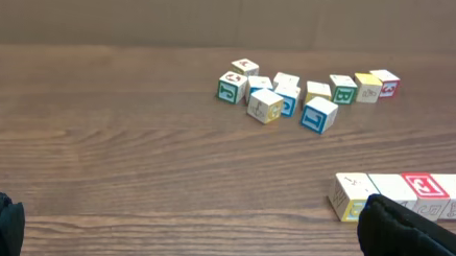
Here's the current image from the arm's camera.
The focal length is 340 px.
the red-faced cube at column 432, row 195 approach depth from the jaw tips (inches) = 5.9
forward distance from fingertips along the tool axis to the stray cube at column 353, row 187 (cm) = 15.7
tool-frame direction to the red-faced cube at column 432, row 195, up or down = down
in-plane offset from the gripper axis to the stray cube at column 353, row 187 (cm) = 15.2 right; 13.1 down
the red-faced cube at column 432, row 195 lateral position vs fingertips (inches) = 8.6 right
